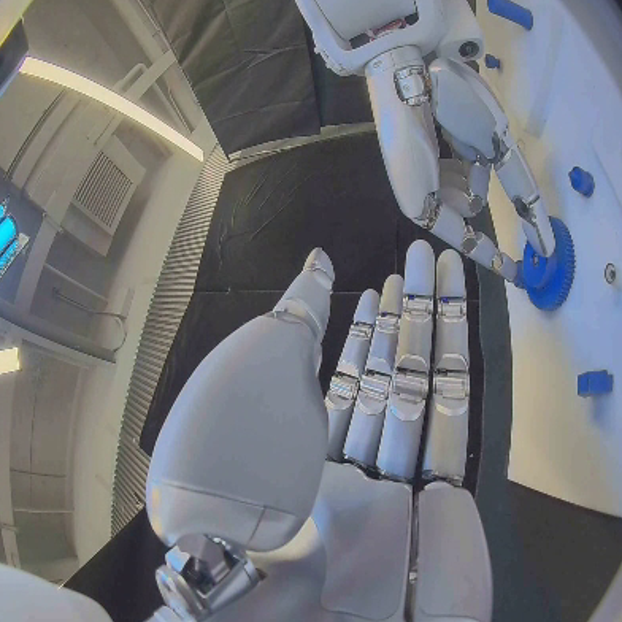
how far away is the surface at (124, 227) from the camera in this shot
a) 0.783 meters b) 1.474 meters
b
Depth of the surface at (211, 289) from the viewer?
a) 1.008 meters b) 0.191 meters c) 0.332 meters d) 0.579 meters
a
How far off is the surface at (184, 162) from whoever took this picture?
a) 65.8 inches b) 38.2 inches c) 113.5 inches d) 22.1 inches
a
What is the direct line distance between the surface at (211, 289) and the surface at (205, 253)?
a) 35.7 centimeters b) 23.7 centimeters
b
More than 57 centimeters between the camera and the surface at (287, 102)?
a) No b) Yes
b
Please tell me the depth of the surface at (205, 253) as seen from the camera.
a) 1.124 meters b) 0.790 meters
a
